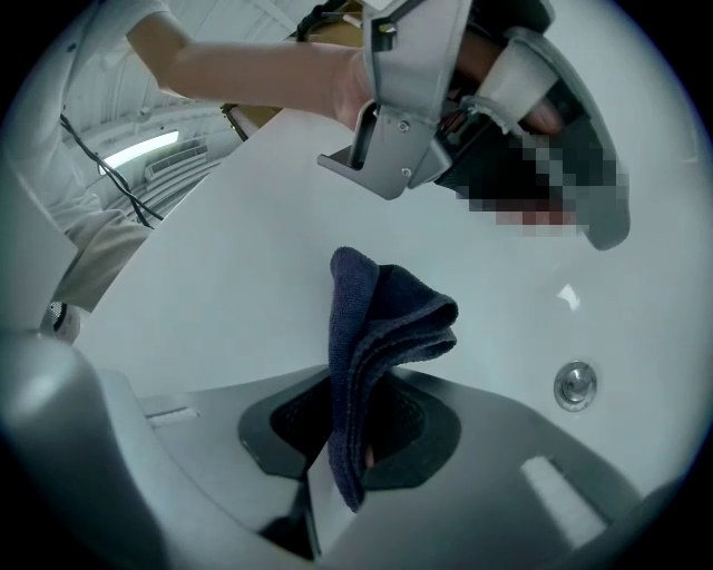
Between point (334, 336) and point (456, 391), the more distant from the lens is point (334, 336).
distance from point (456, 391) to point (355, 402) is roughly 0.051 meters
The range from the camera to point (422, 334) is 0.087 meters.
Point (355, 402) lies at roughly 0.079 meters from the camera.
